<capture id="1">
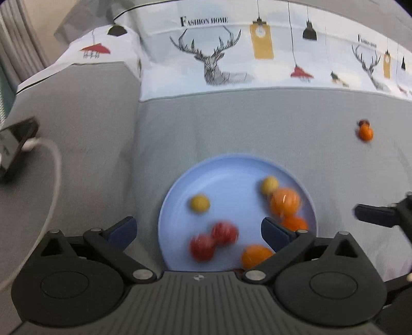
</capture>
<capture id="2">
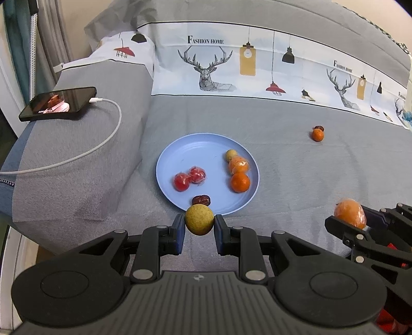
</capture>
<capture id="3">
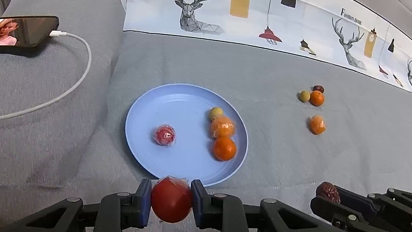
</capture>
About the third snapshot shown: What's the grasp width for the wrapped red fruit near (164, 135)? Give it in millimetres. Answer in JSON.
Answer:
{"value_mm": 33}
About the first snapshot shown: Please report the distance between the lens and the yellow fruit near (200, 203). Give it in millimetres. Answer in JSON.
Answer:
{"value_mm": 243}
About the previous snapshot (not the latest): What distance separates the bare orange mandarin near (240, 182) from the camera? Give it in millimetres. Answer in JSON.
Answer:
{"value_mm": 350}
